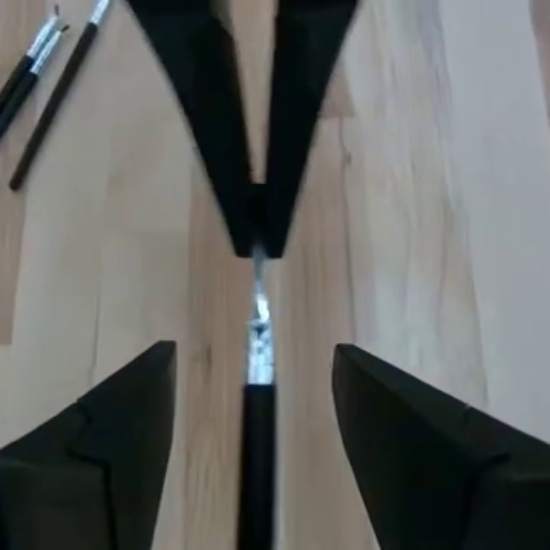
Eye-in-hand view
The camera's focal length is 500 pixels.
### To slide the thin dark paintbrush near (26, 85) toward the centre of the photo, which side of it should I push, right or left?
left

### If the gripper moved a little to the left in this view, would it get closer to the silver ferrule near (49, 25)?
yes

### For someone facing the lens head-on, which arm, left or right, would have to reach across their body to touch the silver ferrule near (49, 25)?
left

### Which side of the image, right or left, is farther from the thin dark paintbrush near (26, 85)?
right

